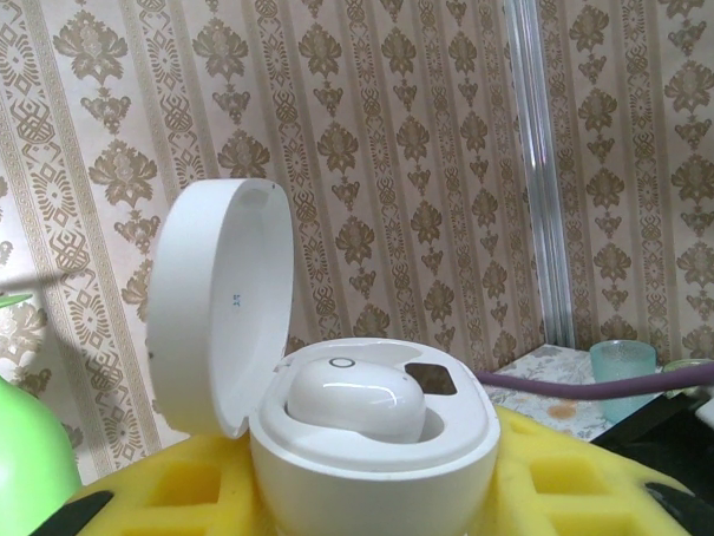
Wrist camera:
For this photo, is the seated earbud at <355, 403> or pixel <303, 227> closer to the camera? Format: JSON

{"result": "seated earbud at <355, 403>"}

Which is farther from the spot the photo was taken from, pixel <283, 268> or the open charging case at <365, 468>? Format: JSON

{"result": "pixel <283, 268>"}

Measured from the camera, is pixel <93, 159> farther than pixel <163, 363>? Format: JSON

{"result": true}

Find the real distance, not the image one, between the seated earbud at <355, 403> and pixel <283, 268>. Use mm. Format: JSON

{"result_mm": 46}

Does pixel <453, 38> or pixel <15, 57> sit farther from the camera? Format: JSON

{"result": "pixel <453, 38>"}

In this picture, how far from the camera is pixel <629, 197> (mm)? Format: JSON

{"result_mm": 766}

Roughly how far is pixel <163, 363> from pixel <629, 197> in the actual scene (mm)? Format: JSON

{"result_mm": 872}

